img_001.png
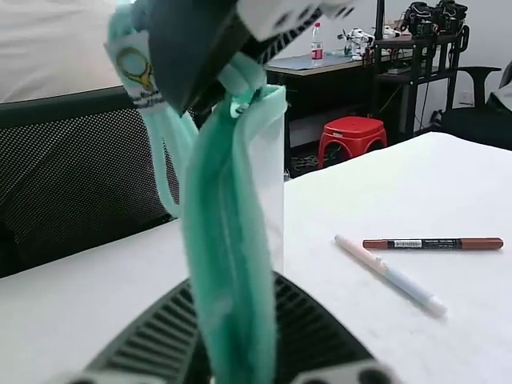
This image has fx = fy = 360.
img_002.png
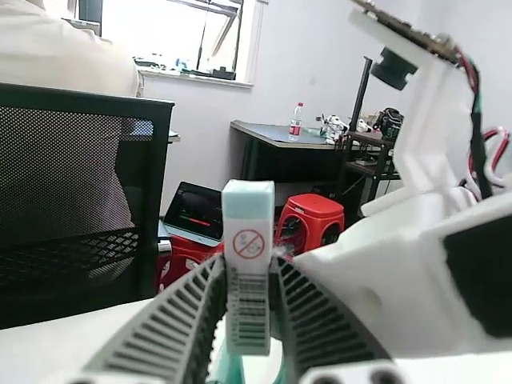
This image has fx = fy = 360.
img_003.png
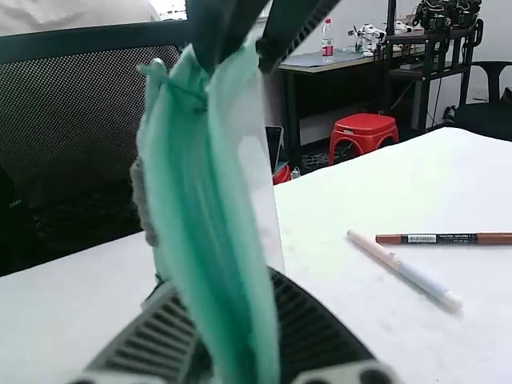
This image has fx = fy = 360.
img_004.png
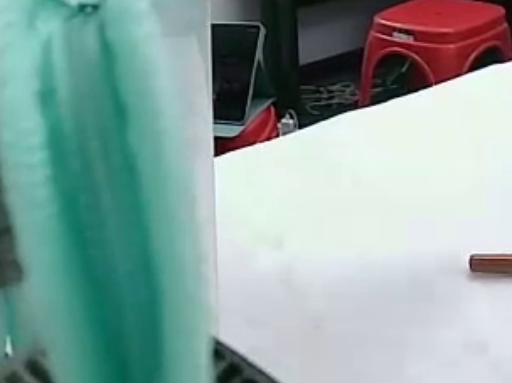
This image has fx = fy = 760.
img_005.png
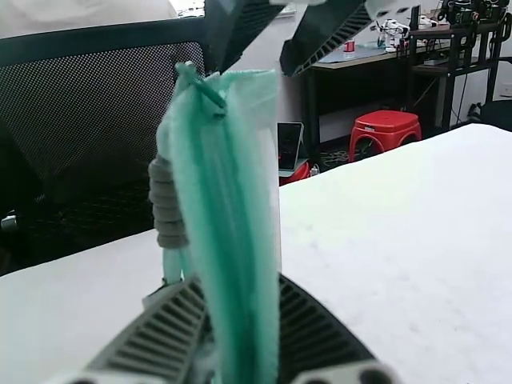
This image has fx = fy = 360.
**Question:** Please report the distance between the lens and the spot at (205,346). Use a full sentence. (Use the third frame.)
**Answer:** The estimated depth of the spot at (205,346) from the camera is 4.9 in.

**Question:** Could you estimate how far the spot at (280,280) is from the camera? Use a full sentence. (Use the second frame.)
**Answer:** The spot at (280,280) has a depth from the camera of 4.6 in.

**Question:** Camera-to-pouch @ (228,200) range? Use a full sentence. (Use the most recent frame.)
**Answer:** The scene depth at the pouch @ (228,200) is 3.9 in.

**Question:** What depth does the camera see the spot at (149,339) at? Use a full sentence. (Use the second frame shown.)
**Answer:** Seen from the camera, the spot at (149,339) lies at a depth of 3.5 in.

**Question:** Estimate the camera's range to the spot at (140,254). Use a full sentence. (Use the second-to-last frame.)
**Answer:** The spot at (140,254) lies at roughly 3.7 in from the camera.

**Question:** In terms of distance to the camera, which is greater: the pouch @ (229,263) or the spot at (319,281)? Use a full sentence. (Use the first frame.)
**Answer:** Comparing how far the pouch @ (229,263) and the spot at (319,281) are from the camera, the farther is the spot at (319,281).

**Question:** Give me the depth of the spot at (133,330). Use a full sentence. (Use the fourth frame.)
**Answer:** The camera's distance to the spot at (133,330) comes out to 3.8 in.

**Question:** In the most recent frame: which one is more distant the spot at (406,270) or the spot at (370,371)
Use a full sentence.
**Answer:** Of the pair the spot at (406,270) and the spot at (370,371), the one farther out is the spot at (406,270).

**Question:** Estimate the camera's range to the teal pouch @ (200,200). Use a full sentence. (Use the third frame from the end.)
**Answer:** The estimated depth of the teal pouch @ (200,200) from the camera is 5.1 in.

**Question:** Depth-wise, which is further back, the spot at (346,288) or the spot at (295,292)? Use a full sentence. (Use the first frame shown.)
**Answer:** When the spot at (346,288) and the spot at (295,292) are compared by camera distance, the farther is the spot at (346,288).

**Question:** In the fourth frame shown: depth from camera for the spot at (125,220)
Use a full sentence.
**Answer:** The camera is separated from the spot at (125,220) by 3.7 in.

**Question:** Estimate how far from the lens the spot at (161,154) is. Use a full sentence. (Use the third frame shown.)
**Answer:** In camera coordinates, the spot at (161,154) has a depth of 5.0 in.

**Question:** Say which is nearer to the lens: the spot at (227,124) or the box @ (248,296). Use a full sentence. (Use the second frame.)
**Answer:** Of the spot at (227,124) and the box @ (248,296), the shallower in depth is the box @ (248,296).

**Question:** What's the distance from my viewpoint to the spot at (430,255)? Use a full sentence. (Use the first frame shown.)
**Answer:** The spot at (430,255) lies at roughly 17.2 in from the camera.

